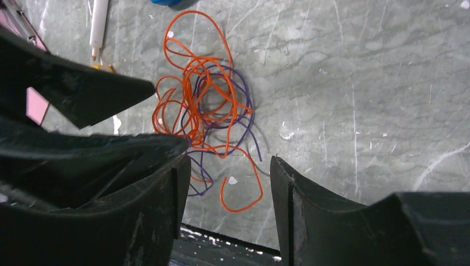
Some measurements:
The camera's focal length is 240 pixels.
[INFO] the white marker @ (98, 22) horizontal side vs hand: left
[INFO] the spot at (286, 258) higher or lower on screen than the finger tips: lower
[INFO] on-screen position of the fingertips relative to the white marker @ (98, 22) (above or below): below
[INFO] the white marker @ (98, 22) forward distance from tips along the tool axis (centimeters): 18.4
